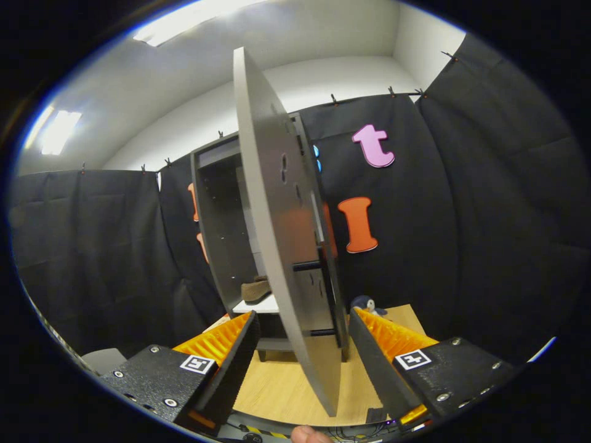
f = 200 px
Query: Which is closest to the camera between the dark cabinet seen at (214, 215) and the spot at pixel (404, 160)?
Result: the dark cabinet seen at (214, 215)
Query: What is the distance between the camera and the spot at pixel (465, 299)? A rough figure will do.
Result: 634 millimeters
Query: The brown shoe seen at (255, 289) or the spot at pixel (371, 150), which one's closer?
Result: the brown shoe seen at (255, 289)
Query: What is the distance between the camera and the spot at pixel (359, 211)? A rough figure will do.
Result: 873 millimeters
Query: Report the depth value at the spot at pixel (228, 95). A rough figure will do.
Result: 1304 millimeters
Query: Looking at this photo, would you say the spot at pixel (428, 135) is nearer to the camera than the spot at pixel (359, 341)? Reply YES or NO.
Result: NO
